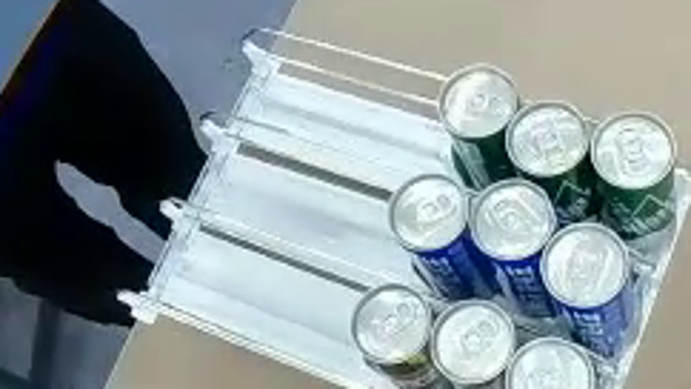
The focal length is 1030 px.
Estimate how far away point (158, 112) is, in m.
1.182
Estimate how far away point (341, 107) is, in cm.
81.8
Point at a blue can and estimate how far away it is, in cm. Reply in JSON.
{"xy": [426, 210], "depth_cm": 62.2}
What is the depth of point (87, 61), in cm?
100.6
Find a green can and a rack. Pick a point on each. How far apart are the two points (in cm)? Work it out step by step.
Green can: at (635, 147), depth ≈ 61.1 cm
Rack: at (281, 238), depth ≈ 79.0 cm
Difference in the image plane ≈ 24.9 cm
Depth difference = 79.0 - 61.1 = 17.9 cm
Straight-line distance = √(difference in the image plane² + depth difference²) = √(24.9² + 17.9²) = 30.7 cm
